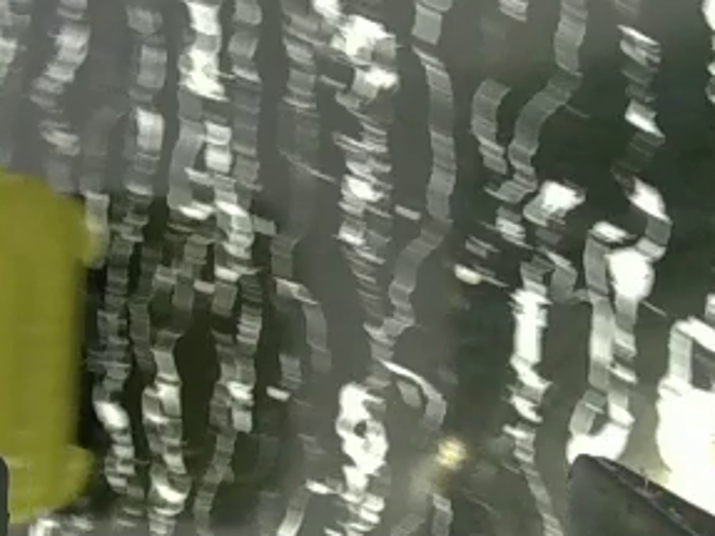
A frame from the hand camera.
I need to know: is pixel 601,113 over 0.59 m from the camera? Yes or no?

no

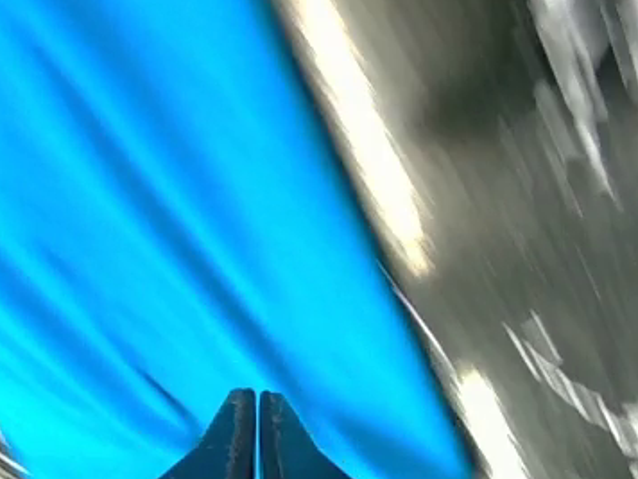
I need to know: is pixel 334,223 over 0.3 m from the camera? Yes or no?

no

